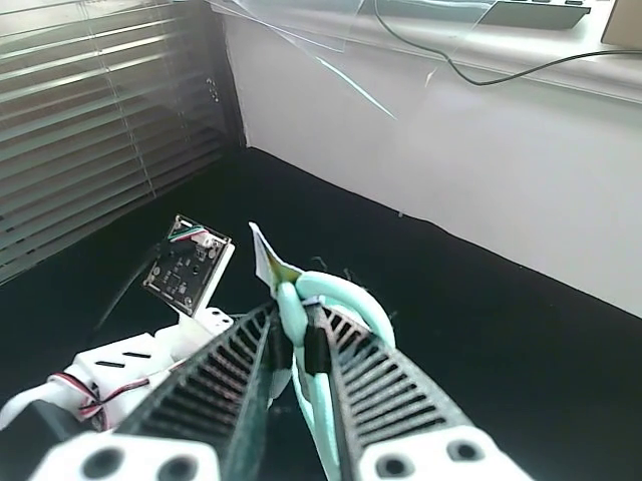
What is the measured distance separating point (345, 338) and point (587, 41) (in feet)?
1.387

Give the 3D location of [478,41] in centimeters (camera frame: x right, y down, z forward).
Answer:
(15.8, -18.9, 44.8)

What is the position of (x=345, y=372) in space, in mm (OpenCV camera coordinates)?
(6, 31, 101)

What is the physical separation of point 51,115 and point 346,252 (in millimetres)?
437

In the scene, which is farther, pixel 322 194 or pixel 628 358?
pixel 322 194

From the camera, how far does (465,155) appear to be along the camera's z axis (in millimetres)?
555

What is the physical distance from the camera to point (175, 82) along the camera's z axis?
72.2cm

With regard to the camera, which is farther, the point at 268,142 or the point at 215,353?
the point at 268,142

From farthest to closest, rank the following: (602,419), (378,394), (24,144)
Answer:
(24,144)
(602,419)
(378,394)

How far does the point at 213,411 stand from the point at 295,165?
30.44 inches

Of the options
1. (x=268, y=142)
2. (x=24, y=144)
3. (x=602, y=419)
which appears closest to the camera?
(x=602, y=419)

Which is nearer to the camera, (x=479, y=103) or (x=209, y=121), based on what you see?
(x=479, y=103)

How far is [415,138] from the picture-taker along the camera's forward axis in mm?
596

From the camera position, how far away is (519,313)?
0.538 metres

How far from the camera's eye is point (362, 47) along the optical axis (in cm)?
56.3

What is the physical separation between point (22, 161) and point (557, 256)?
0.690 metres

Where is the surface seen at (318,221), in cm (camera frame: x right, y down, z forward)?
(0.1, -2.0, 72.1)

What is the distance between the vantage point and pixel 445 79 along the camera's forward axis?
1.682ft

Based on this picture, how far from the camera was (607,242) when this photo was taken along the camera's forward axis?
491mm

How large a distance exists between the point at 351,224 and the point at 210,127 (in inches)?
12.44

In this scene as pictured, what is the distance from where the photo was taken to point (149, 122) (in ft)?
2.356

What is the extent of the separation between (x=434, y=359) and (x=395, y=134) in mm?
298

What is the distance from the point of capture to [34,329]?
0.598 m
